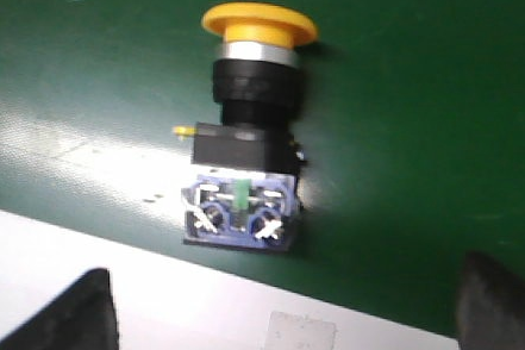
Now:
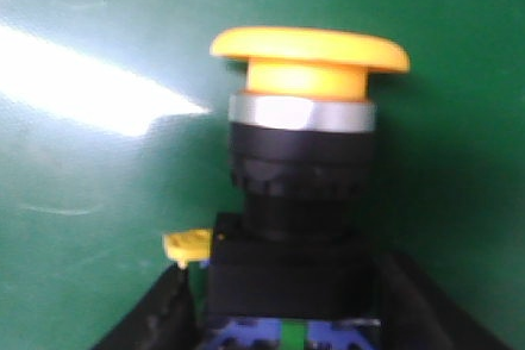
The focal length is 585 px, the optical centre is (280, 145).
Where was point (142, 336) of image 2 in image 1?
on the gripper
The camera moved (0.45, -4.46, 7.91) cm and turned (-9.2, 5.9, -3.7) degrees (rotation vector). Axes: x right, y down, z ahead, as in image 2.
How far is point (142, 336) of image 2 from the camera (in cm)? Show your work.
Match in image 1: it moves with the camera, so can't triangulate
Depth: about 8.5 cm
